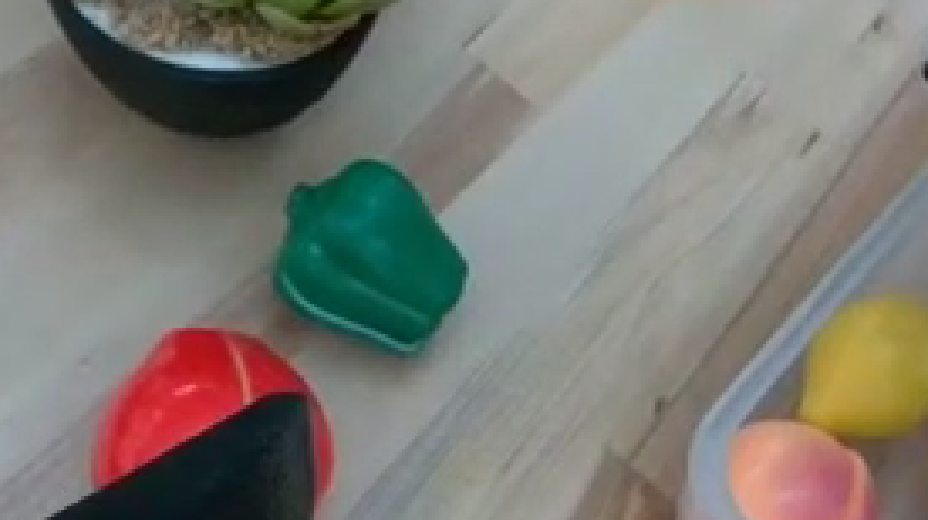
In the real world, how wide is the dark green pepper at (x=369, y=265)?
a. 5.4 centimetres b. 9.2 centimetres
a
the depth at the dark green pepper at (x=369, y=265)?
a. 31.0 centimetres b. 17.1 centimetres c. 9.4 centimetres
a
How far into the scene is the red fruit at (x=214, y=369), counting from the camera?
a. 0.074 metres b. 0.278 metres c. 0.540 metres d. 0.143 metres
b
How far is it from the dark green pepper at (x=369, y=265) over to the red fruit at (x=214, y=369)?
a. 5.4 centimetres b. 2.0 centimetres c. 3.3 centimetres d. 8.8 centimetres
a
